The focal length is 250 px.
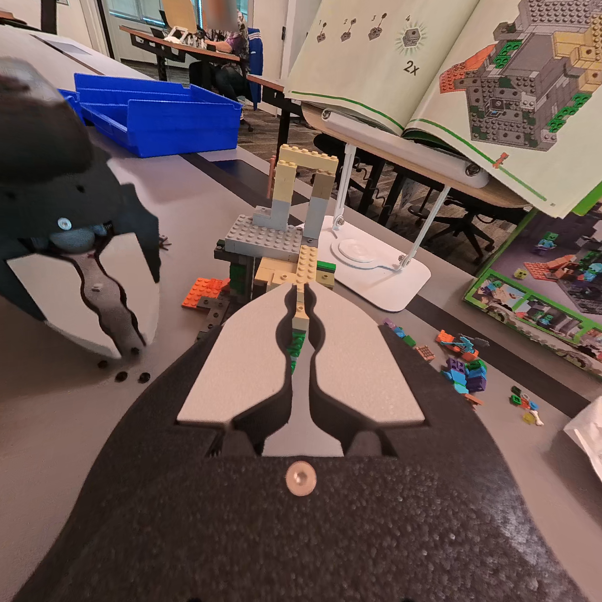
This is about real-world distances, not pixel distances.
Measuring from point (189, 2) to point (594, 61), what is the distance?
3455mm

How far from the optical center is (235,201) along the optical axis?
0.48 meters

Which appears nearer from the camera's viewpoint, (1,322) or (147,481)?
(147,481)

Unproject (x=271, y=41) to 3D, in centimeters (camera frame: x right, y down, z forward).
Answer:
(-50.9, -440.7, 429.5)

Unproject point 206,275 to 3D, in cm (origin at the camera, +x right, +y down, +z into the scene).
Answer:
(-12.0, -3.2, 31.9)

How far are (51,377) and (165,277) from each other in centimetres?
14.0

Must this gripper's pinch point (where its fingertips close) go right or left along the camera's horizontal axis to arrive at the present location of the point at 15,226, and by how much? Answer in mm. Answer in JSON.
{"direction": "left", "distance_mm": 158}

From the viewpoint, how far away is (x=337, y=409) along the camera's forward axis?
0.07m

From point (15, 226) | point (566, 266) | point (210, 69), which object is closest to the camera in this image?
point (15, 226)

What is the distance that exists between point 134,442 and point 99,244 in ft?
0.57

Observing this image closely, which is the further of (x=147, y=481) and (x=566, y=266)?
(x=566, y=266)

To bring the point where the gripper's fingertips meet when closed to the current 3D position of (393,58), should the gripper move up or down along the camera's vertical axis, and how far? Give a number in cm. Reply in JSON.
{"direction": "up", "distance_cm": 24.9}

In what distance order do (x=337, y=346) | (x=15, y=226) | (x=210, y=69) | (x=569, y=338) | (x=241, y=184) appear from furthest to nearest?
(x=210, y=69) > (x=241, y=184) > (x=569, y=338) > (x=15, y=226) > (x=337, y=346)

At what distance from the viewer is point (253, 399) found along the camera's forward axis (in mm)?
69

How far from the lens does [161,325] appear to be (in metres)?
0.26

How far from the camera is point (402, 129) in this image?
0.28 meters

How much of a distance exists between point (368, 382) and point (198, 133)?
718mm

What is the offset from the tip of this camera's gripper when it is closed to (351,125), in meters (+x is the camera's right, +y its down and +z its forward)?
(0.060, -0.201, 0.159)

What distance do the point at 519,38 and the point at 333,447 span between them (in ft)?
1.22

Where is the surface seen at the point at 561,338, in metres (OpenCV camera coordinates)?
(0.335, 0.048, 0.324)

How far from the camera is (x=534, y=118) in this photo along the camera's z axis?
213 mm

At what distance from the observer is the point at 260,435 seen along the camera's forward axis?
0.234 ft

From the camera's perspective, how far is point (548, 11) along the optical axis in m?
0.20

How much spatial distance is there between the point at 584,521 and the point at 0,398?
0.46 m

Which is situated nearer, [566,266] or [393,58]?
[393,58]

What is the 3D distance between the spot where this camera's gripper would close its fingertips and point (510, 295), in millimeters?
347

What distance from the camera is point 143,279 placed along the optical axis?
19.1 cm
